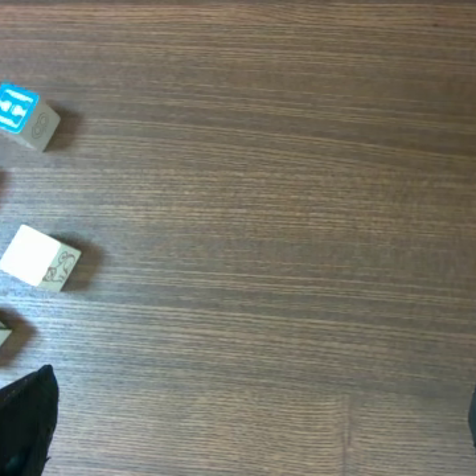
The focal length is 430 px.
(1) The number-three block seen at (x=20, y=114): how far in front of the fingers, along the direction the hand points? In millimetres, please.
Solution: roughly 220 millimetres
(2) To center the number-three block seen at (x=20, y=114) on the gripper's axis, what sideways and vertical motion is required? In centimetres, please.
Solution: left 16.5 centimetres; up 2.7 centimetres
